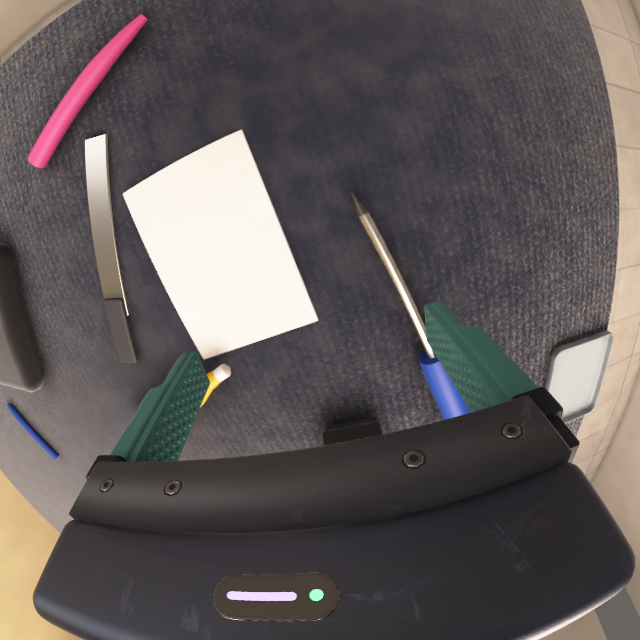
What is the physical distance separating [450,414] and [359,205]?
27.7 centimetres

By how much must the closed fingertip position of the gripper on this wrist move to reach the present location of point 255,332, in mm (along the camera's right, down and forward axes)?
(-69, 1, 210)

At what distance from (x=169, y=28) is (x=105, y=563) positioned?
1.369 ft

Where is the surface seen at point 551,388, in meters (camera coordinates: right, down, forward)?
(0.368, 0.109, 0.415)

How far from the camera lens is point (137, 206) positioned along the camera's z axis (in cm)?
29.8

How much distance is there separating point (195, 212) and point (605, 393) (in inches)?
89.58

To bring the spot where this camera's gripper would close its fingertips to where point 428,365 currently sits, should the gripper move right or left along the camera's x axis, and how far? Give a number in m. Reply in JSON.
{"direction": "right", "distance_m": 0.128}

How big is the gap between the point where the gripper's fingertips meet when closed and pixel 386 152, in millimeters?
236

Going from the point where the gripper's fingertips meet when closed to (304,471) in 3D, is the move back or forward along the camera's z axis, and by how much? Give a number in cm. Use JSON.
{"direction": "back", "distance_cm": 9.4}

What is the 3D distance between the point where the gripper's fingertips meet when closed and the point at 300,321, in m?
0.207

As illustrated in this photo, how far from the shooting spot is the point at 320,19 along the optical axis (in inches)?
8.88

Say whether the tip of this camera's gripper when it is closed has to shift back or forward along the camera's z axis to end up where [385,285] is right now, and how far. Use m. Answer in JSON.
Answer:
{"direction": "forward", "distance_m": 0.194}

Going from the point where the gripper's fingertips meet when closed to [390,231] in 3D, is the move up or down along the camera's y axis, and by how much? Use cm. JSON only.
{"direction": "up", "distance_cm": 10.5}

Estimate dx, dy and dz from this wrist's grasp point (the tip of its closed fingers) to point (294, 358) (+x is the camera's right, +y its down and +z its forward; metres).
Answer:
(-0.026, 0.033, 0.228)

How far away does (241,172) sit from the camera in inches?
11.43

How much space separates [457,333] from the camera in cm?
11.5

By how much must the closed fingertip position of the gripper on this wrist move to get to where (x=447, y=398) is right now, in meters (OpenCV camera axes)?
(0.160, 0.083, 0.213)

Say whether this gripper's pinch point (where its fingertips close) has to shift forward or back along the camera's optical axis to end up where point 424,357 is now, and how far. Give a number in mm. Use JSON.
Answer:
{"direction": "forward", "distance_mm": 213}

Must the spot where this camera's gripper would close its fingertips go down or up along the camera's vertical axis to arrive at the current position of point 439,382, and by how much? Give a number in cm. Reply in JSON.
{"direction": "down", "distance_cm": 6.0}

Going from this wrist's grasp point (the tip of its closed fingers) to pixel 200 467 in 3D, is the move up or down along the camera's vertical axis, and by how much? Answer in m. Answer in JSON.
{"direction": "down", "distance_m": 0.020}
